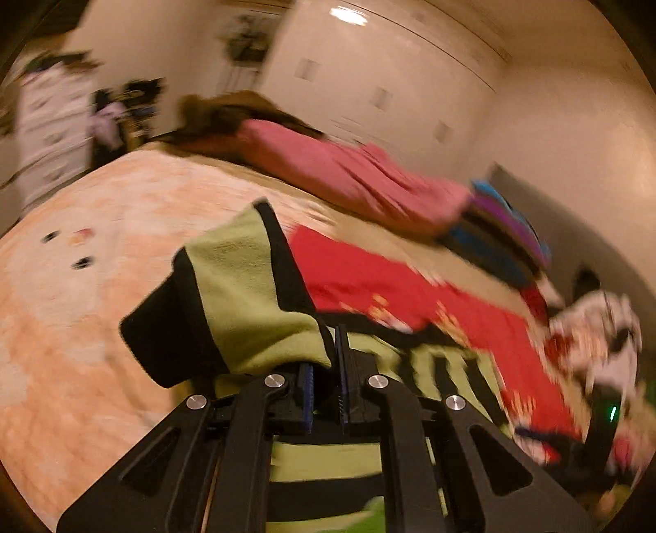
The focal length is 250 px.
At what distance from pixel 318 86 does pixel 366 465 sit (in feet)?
8.74

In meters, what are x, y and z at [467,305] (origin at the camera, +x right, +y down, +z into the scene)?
(0.371, 0.094, 0.584)

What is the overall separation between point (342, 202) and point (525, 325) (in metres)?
0.78

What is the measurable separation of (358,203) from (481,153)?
2457 mm

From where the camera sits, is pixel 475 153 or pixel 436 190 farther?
pixel 475 153

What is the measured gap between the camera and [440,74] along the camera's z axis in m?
1.86

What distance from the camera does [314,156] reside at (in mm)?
781

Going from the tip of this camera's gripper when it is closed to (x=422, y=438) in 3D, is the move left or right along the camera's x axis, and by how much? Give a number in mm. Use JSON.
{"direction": "right", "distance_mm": 25}

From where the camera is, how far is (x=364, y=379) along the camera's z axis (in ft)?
0.27

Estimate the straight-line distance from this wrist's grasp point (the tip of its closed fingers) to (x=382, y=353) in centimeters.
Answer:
24.7

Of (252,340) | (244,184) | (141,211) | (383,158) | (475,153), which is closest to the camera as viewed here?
(252,340)

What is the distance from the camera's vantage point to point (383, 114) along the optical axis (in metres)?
2.17

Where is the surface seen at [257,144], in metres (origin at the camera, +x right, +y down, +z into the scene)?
(-0.239, -0.434, 0.774)

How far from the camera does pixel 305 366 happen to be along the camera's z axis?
0.09 meters

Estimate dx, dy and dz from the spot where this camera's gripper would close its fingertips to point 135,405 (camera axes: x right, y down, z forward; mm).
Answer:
(-186, 98, 36)

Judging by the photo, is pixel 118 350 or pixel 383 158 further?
pixel 383 158

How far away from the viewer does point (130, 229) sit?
33.9cm

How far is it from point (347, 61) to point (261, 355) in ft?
8.83

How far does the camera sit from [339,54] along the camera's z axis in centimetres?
176.5

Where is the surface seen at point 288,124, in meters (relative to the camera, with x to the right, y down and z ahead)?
(-0.155, -0.591, 0.894)

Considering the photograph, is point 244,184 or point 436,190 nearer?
point 244,184

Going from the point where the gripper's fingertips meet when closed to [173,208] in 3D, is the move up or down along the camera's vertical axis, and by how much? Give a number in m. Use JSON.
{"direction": "up", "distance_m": 0.163}

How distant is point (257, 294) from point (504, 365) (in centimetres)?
59.3

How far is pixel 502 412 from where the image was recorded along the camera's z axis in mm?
306

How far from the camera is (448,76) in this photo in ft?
6.09

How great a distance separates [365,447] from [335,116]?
102.42 inches

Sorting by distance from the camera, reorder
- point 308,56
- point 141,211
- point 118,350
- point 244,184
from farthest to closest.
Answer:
point 308,56 > point 244,184 > point 141,211 > point 118,350
